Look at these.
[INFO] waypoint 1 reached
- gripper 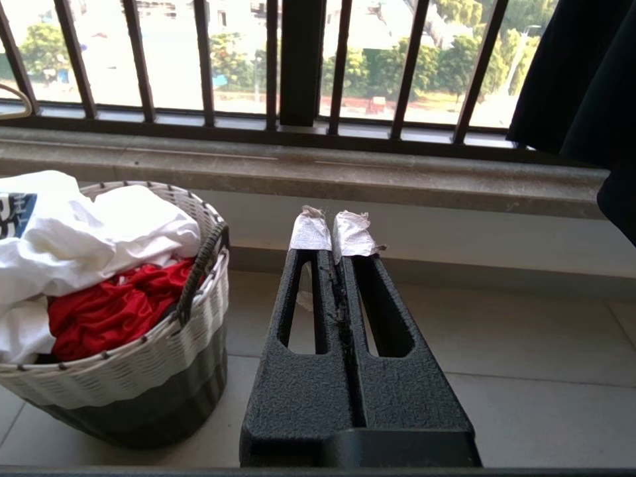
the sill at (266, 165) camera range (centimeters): 86.7
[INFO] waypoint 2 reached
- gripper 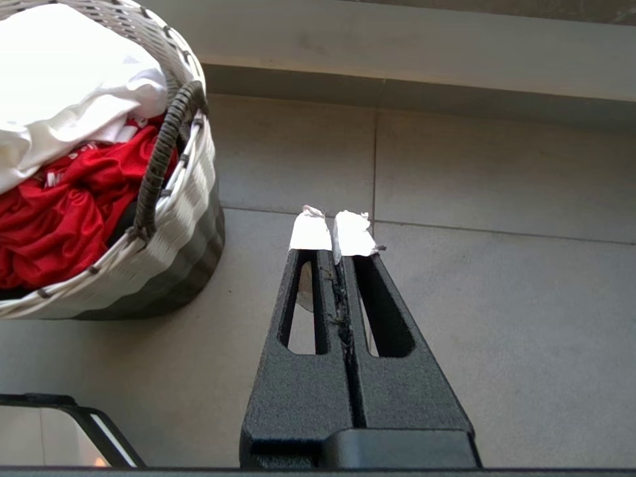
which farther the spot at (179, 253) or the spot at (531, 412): spot at (531, 412)
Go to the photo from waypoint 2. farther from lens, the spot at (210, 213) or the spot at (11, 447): spot at (210, 213)
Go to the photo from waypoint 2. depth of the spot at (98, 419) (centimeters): 41.5
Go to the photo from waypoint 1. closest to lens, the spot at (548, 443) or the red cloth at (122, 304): red cloth at (122, 304)
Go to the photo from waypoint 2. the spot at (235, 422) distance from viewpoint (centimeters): 61.2
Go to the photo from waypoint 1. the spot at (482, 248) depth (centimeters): 94.9
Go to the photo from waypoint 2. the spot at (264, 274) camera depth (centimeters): 69.2
